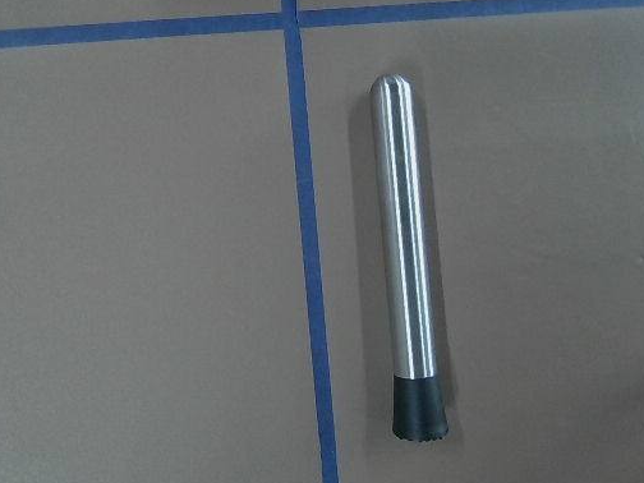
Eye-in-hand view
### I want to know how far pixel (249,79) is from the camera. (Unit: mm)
~341 mm.

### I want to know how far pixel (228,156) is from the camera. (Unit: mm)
~342 mm.

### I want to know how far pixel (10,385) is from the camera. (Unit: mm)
~333 mm.

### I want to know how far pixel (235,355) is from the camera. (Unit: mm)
~349 mm.

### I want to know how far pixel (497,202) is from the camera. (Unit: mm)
~365 mm.

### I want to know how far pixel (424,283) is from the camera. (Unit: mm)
~346 mm.

